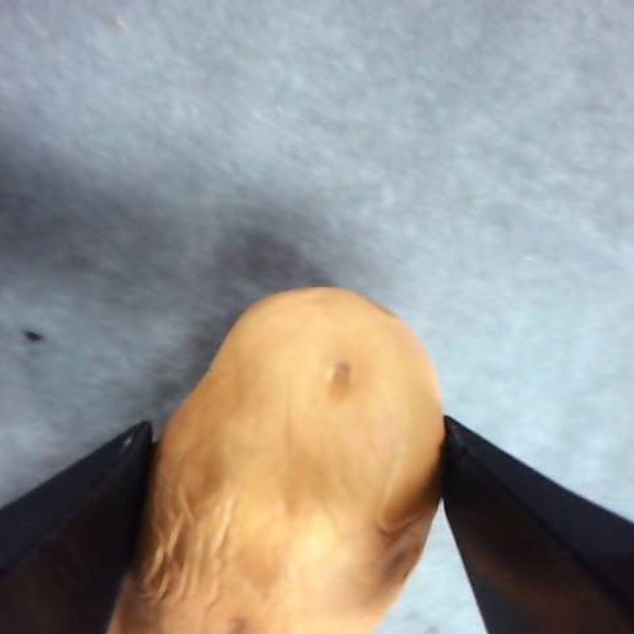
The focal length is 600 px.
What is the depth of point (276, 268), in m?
0.153
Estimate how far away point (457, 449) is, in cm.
11.5
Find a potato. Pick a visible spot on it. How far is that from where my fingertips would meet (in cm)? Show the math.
Where the fingertips would meet: at (293, 439), depth ~ 13.3 cm
Potato: at (293, 495), depth ~ 9.7 cm
Forward = object depth - fingertip depth = 9.7 - 13.3 = -3.6 cm
Right of the fingertips ~ 0.0 cm
Down from the fingertips ~ 0.2 cm
Total distance = sqrt(forward**2 + right**2 + down**2) = sqrt((-3.6)**2 + 0.0**2 + 0.2**2) = 3.6 cm
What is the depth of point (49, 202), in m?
0.142
